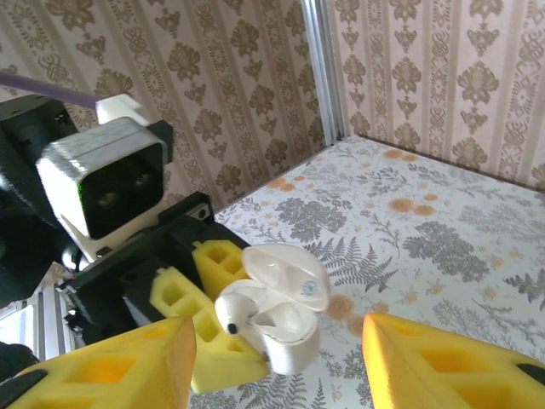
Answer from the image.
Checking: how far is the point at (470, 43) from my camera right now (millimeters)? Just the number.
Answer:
531
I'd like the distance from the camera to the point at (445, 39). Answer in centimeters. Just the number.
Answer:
56.1
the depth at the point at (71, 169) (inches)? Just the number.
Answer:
4.7
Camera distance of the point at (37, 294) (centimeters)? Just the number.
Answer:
64.9
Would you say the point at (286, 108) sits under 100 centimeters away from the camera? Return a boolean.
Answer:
True
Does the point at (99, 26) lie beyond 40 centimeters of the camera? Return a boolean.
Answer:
True
